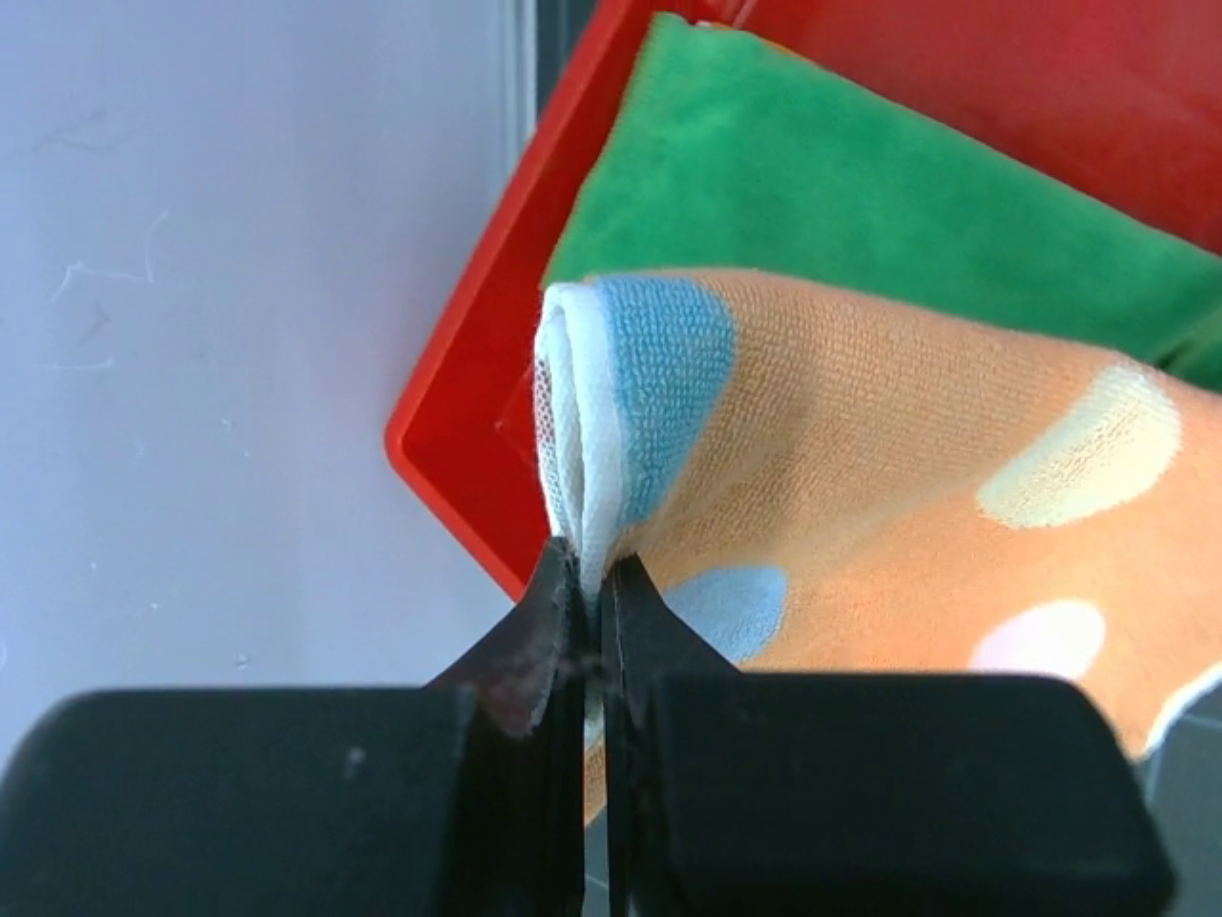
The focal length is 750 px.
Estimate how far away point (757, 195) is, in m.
0.314
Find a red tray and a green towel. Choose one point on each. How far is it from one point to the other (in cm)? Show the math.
Red tray: pixel (1096, 90), depth ≈ 28.5 cm
Green towel: pixel (749, 157), depth ≈ 31.2 cm
Offset across the image ≈ 13.0 cm
Depth offset = 31.2 - 28.5 = 2.7 cm
Distance = √(offset across the image² + depth offset²) = √(13.0² + 2.7²) = 13.3 cm
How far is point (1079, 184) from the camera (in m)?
0.292
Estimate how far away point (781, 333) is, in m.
0.137
